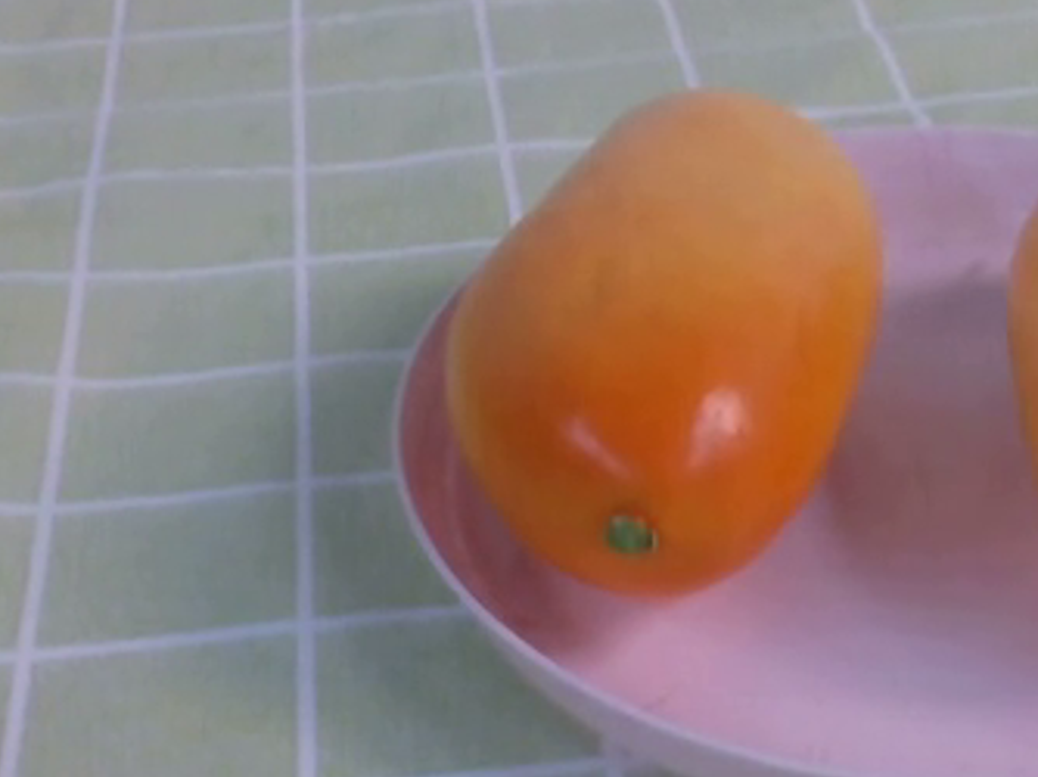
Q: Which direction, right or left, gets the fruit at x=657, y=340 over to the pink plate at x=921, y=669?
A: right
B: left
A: A
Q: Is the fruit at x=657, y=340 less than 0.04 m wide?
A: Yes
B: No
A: B
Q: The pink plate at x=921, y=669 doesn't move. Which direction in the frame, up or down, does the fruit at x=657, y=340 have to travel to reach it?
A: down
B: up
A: A
